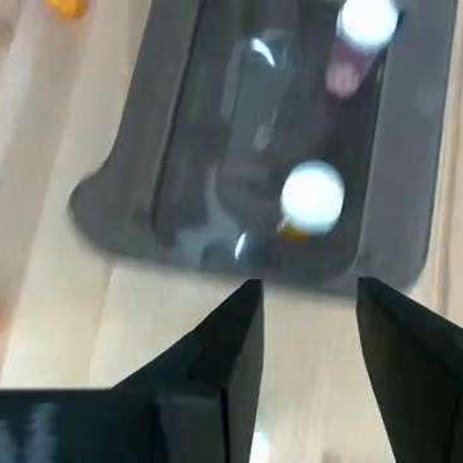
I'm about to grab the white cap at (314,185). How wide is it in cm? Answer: approx. 2.6 cm
